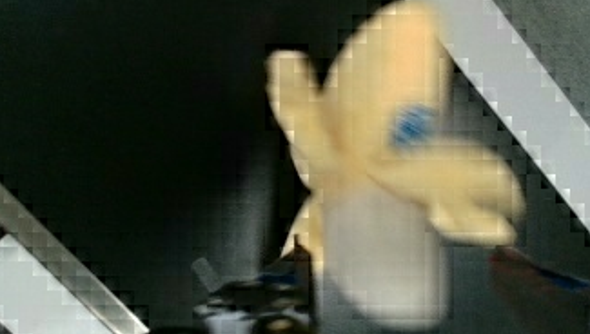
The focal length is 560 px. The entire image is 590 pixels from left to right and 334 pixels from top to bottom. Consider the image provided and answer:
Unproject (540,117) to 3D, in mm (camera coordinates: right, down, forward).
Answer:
(186, -38, 426)

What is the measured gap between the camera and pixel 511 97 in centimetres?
42.8

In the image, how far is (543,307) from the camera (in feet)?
0.471

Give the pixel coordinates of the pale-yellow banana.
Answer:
[396, 138]

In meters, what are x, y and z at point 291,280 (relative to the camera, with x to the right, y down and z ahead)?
(-0.001, 0.027, 0.135)

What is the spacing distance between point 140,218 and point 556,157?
0.306 m

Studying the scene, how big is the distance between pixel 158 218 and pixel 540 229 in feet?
0.900

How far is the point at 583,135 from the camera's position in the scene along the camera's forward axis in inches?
16.67

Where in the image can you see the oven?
[127, 120]

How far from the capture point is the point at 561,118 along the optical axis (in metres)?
0.425

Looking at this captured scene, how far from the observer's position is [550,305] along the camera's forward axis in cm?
14.0

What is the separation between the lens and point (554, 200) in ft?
1.355

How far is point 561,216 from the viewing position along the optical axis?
16.32 inches

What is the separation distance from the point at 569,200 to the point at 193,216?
0.912 feet

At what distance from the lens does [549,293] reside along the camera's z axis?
5.55 inches

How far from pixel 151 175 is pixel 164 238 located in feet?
0.127
